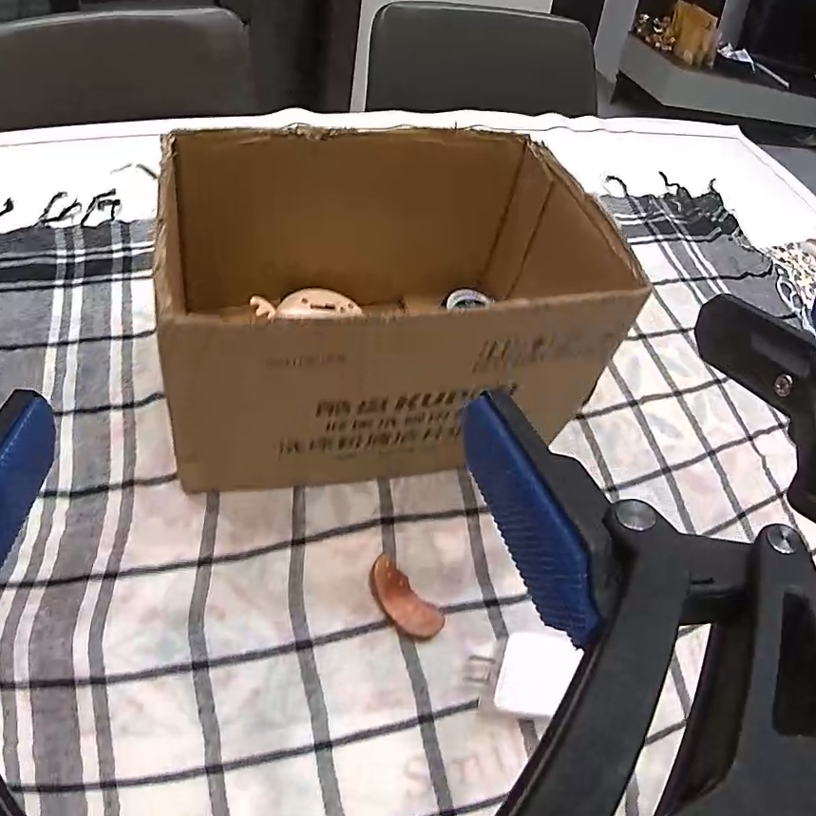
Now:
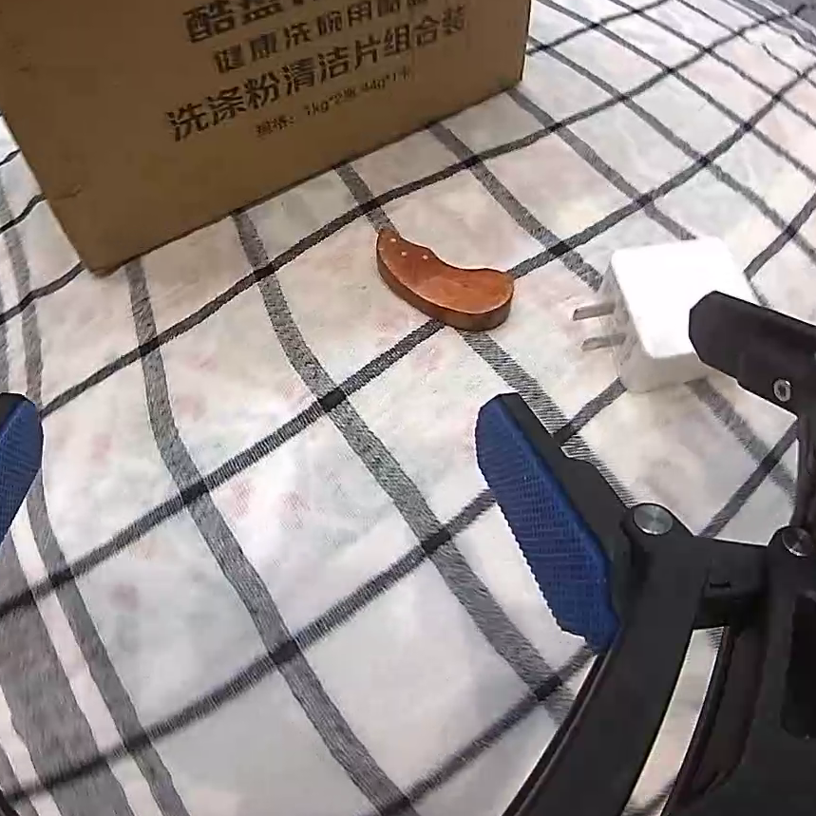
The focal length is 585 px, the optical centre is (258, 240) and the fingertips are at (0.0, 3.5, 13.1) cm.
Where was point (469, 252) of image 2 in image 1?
[433, 584]
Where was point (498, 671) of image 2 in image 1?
out of view
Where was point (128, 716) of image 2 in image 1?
[109, 769]
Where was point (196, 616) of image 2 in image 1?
[173, 730]
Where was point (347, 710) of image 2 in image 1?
[235, 809]
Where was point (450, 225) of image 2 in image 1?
[431, 560]
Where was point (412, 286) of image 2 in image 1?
[383, 598]
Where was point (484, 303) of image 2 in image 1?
[419, 629]
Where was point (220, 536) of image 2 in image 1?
[205, 695]
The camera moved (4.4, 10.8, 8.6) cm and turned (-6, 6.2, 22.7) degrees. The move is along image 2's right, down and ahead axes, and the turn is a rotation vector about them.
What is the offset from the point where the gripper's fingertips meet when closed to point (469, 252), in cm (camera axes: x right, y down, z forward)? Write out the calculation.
In image 1: (433, 584)
Lens distortion: too large to triangulate
Estimated depth ≈ 21.1 cm
Right of the camera ≈ 8.0 cm
Down from the camera ≈ 0.5 cm
From the fingertips = (right, down, depth) − fingertips = (8.0, 0.5, 21.1) − (0.0, 3.5, 13.1) = (8.0, -3.0, 8.0) cm
Between the fingers? no
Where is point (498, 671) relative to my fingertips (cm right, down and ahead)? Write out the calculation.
In image 1: out of view, so can't triangulate
Estimated depth ≈ 11.5 cm
Right of the camera ≈ 6.4 cm
Down from the camera ≈ 11.5 cm
From the fingertips = (right, down, depth) − fingertips = (6.4, 11.5, 11.5) − (0.0, 3.5, 13.1) = (6.4, 8.0, -1.6) cm
Between the fingers? no
